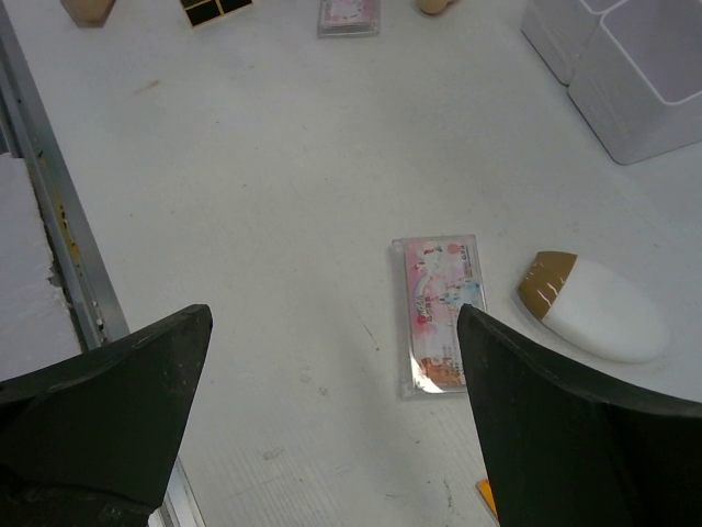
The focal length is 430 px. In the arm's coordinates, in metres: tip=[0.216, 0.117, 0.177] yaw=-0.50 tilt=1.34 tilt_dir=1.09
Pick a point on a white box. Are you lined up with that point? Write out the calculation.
White box: pixel (637, 81)
Where the gripper would land, going straight down: (359, 397)
Offset right in the picture: about 0.203 m
Offset up in the picture: about 0.203 m
Picture right, in the arm's axes = (cos(yaw), sin(yaw)) = (cos(-0.50), sin(-0.50)) = (0.878, -0.479)
Picture up, in the arm's axes = (-sin(yaw), cos(yaw)) = (0.479, 0.878)
Move = offset right * picture right + offset up * picture up = 0.203 * (0.878, -0.479) + 0.203 * (0.479, 0.878) = (0.275, 0.081) m
Goal = tip + move = (0.216, 0.117) + (0.275, 0.081) = (0.491, 0.198) m
Length of the move = sqrt(0.275^2 + 0.081^2) = 0.287 m
Lined up (within 0.02 m)? 0.287 >= 0.02, so no
